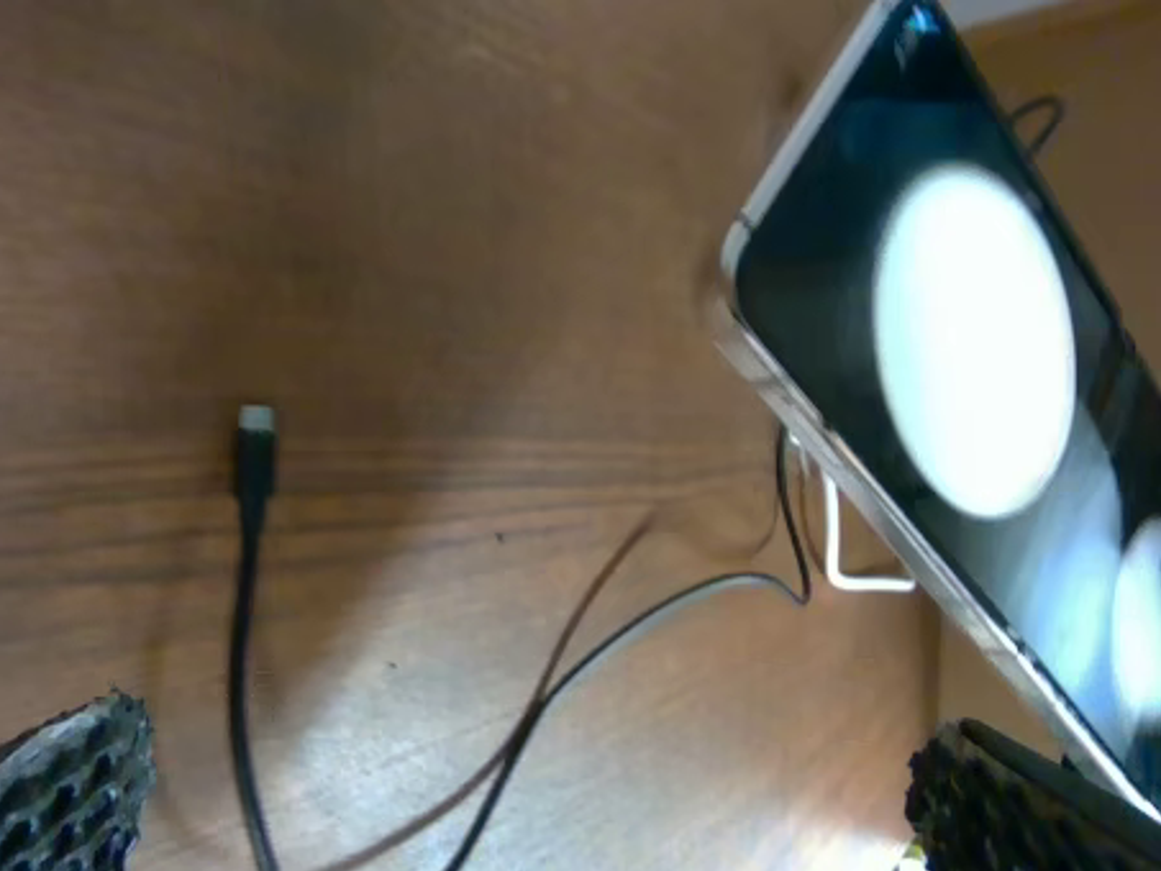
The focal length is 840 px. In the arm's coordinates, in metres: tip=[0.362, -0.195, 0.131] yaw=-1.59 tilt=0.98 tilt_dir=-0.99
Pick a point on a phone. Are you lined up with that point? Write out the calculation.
Phone: pixel (923, 336)
Going straight down, the gripper lands at: (38, 618)
Error right in the picture ≈ 0.056 m
Error up in the picture ≈ 0.054 m
Picture right, in the arm's axes = (cos(yaw), sin(yaw)) = (cos(-1.59), sin(-1.59)) = (-0.019, -1.000)
Picture up, in the arm's axes = (-sin(yaw), cos(yaw)) = (1.000, -0.019)
Move = error right × picture right + error up × picture up = 0.056 × (-0.019, -1.000) + 0.054 × (1.000, -0.019) = (0.053, -0.057) m
New position = tip + move = (0.362, -0.195) + (0.053, -0.057) = (0.415, -0.252) m
Distance to move = √(0.053² + (-0.057)²) = 0.078 m
Lined up (within 0.02 m)? 0.078 ≥ 0.02, so no
